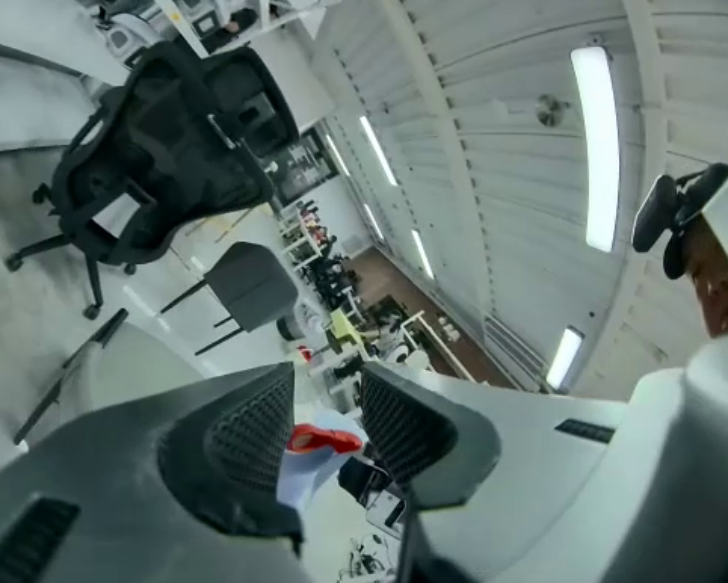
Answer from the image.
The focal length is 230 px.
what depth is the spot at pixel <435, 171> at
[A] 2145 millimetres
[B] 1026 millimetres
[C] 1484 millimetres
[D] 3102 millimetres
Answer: D
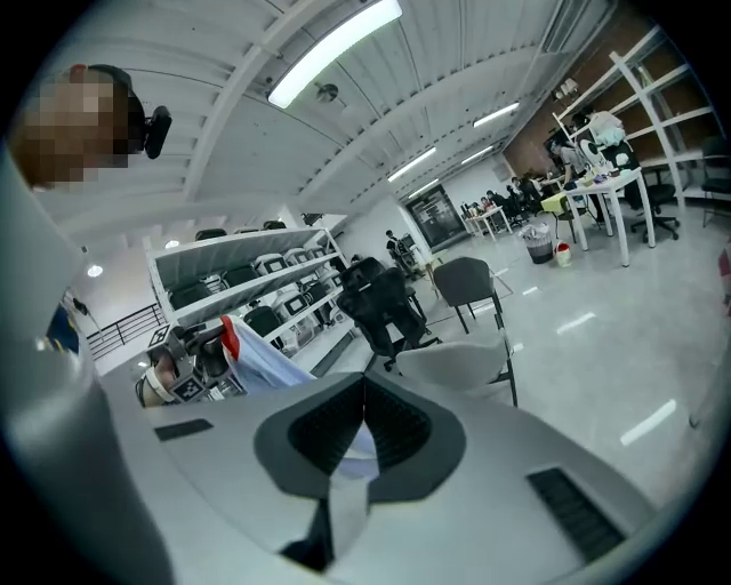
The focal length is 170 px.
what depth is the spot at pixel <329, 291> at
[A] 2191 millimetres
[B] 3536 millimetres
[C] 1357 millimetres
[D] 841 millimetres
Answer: A
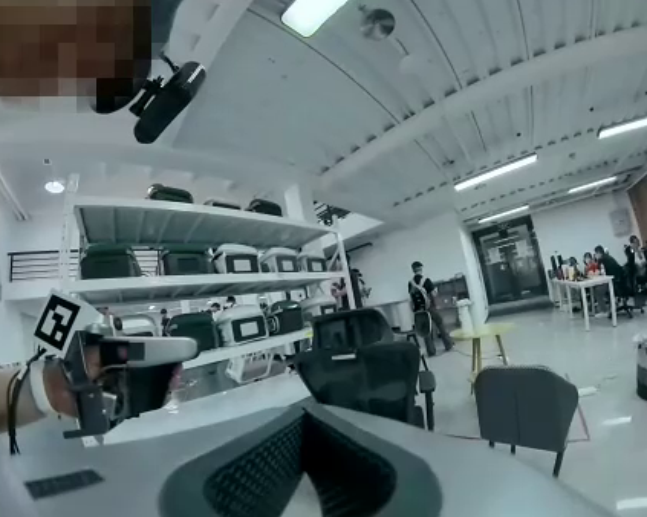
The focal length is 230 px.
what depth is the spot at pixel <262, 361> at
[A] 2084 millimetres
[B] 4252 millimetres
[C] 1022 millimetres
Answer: A
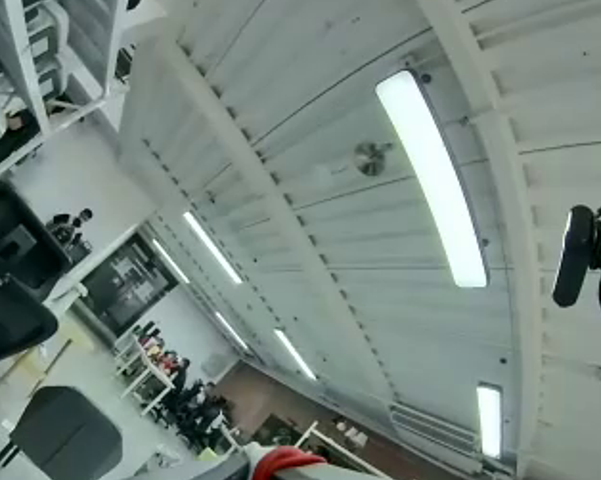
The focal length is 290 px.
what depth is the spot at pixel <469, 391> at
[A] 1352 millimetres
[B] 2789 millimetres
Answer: B
